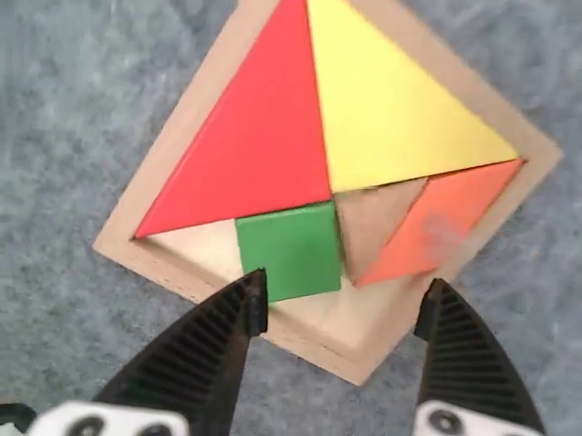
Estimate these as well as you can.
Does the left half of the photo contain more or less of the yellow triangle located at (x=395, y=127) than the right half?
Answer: Less.
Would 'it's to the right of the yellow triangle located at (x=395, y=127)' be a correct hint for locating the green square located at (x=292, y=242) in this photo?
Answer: No.
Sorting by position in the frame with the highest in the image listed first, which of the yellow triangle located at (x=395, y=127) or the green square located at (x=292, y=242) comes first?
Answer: The yellow triangle.
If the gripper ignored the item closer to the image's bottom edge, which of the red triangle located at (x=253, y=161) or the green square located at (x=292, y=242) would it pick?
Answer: The red triangle.
